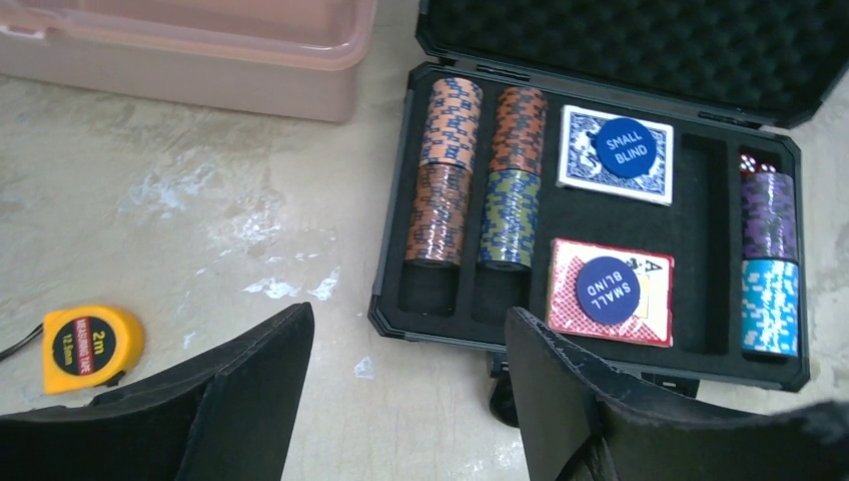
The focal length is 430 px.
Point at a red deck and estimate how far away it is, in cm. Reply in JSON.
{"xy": [652, 311], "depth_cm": 30.4}
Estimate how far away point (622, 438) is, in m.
0.060
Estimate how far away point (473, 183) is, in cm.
31.7
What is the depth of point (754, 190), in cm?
33.6
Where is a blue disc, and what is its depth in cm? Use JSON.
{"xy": [626, 147], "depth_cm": 32.5}
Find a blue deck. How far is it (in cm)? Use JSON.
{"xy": [580, 165], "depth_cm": 32.2}
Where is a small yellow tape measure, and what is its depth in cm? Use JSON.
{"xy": [85, 346], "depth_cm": 29.3}
